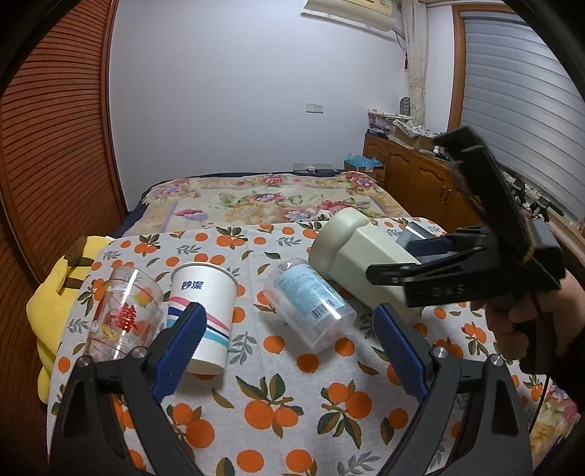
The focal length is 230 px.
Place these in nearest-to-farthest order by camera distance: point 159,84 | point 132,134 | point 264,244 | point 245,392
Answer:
point 245,392 < point 264,244 < point 159,84 < point 132,134

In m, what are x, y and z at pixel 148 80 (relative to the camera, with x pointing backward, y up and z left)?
(-1.263, 1.417, 1.239)

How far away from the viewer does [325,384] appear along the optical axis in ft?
0.56

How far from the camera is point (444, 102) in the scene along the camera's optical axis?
4.505ft

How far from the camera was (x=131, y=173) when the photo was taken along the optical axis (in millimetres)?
1708

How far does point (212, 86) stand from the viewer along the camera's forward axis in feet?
4.92

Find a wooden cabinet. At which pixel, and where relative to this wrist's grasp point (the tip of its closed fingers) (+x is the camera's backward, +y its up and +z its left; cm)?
(420,179), offset (-134.4, 52.5, -99.4)

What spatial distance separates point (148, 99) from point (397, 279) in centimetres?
222.2

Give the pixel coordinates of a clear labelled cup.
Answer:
[310, 304]

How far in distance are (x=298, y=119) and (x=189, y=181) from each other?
4.109ft

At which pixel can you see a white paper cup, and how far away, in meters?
[218, 296], 0.179 meters

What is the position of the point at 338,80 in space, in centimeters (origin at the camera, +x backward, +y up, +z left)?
(-169.9, 154.8, -45.1)

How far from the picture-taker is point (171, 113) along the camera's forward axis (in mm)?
1533

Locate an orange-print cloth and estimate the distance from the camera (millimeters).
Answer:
(278,413), 146 millimeters

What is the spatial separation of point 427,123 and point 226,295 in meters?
2.35

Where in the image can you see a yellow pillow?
[51,297]

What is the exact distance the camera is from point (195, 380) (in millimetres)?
161

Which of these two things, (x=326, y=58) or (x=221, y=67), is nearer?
(x=221, y=67)

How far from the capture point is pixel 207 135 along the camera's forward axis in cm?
175.5

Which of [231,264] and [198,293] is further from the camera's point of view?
[231,264]

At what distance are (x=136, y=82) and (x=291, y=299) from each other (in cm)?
224.4

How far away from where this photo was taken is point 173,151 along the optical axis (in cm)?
174.0
